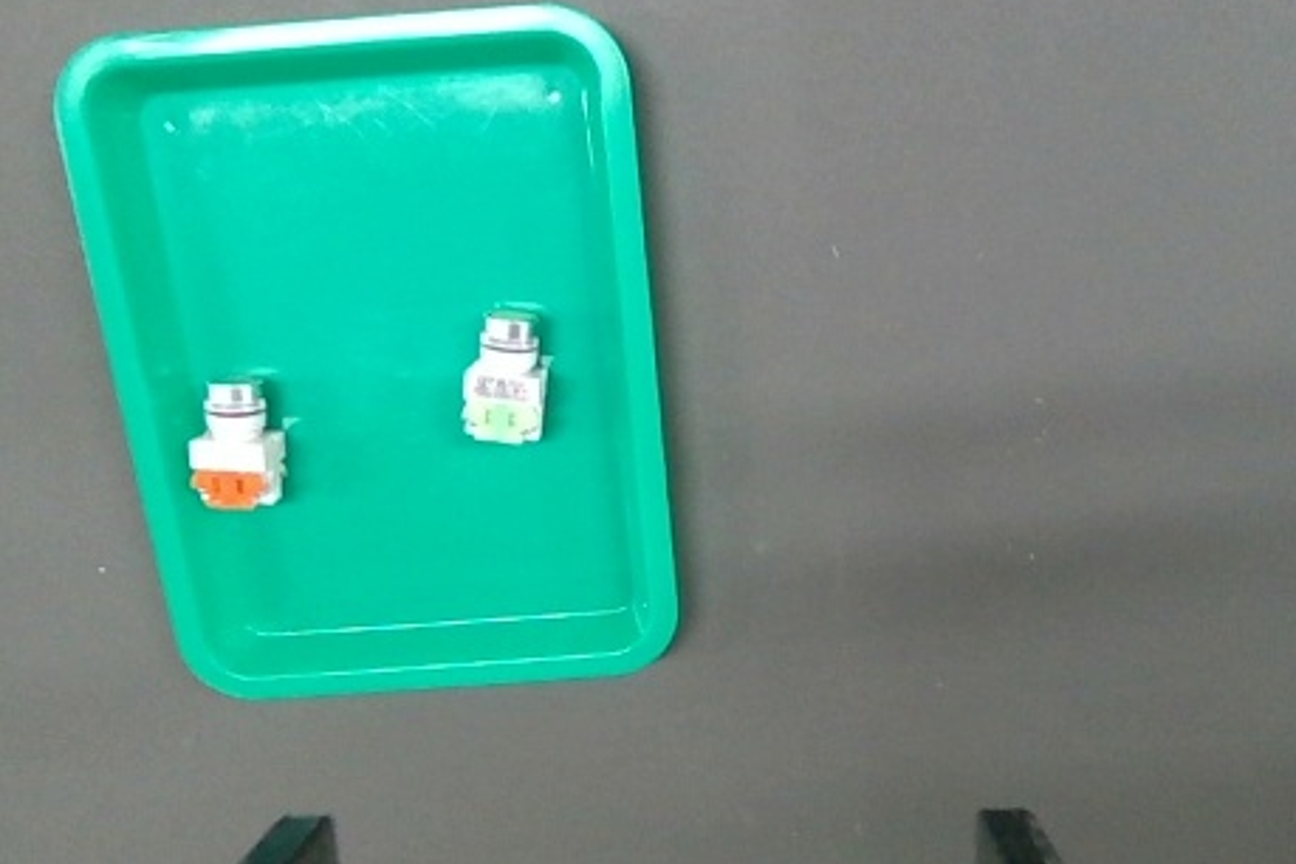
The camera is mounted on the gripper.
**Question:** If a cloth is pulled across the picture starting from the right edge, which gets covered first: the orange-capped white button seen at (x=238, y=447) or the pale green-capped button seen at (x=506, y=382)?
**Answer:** The pale green-capped button.

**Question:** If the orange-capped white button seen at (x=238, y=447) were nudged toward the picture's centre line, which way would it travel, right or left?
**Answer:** Right.

